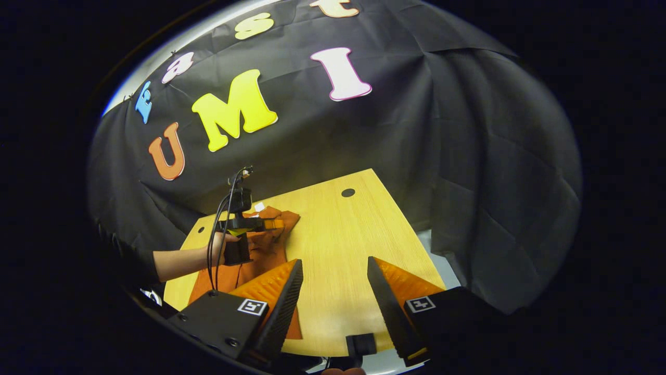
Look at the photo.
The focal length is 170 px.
Input: The spot at <333, 97> vs the spot at <464, 247>: is the first one nearer the camera?
[A] Yes
[B] No
Output: [A] Yes
Input: distance camera the spot at <304, 205>
[A] 134.9 centimeters
[B] 67.9 centimeters
[C] 268.2 centimeters
Output: [B] 67.9 centimeters
Input: Can you measure the spot at <407, 153> to the spot at <333, 97>?
[A] 70.0 centimeters
[B] 29.7 centimeters
[C] 107.3 centimeters
[D] 45.6 centimeters
Output: [D] 45.6 centimeters
Input: So how much further back is the spot at <407, 153> than the spot at <393, 301>, then?
[A] 67.1 centimeters
[B] 133.7 centimeters
[C] 94.7 centimeters
Output: [A] 67.1 centimeters
Input: Let me know the depth of the spot at <378, 267>.
[A] 5.9 centimeters
[B] 12.5 centimeters
[C] 26.8 centimeters
[D] 2.7 centimeters
Output: [B] 12.5 centimeters
Input: Is the spot at <379, 275> nearer than 5 centimeters to the camera or not?
[A] Yes
[B] No
Output: [B] No
Input: Calculate the distance from the spot at <393, 301> to the spot at <378, 267>.
[A] 10.5 centimeters
[B] 2.3 centimeters
[C] 4.9 centimeters
Output: [C] 4.9 centimeters
